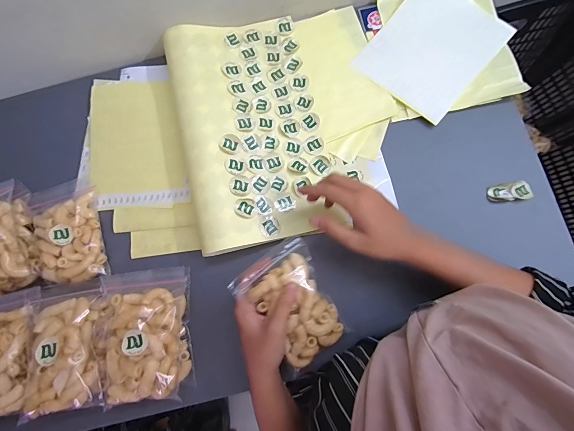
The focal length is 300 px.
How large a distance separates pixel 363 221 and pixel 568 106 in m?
0.733

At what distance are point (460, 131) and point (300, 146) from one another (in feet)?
0.729

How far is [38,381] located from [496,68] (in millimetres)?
700

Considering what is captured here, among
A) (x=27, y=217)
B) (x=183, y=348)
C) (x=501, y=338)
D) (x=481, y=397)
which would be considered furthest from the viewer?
(x=27, y=217)

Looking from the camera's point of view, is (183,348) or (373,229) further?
(183,348)

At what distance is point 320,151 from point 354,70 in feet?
0.440

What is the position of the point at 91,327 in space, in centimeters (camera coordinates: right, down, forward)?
(-23.0, 13.1, 35.6)

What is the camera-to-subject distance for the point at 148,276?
14.00 inches

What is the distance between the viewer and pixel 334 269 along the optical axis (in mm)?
417

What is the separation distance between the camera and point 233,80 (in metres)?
0.428

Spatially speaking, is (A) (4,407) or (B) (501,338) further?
(A) (4,407)

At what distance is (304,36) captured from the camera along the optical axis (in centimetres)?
45.3

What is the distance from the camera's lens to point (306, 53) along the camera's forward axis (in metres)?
0.448

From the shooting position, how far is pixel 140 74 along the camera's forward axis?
46.8 centimetres

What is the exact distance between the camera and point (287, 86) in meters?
0.441

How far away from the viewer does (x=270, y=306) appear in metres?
0.343

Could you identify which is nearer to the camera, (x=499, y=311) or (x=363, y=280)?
(x=499, y=311)

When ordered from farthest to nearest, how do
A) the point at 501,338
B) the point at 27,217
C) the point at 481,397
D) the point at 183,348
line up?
the point at 27,217
the point at 183,348
the point at 501,338
the point at 481,397

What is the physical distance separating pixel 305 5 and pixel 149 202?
0.365 meters

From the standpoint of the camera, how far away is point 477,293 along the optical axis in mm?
274

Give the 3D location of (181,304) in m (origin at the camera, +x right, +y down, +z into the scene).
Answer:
(-0.130, 0.110, 0.371)

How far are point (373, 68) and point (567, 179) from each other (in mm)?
643

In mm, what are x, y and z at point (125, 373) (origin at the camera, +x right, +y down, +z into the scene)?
(-177, 174, 332)
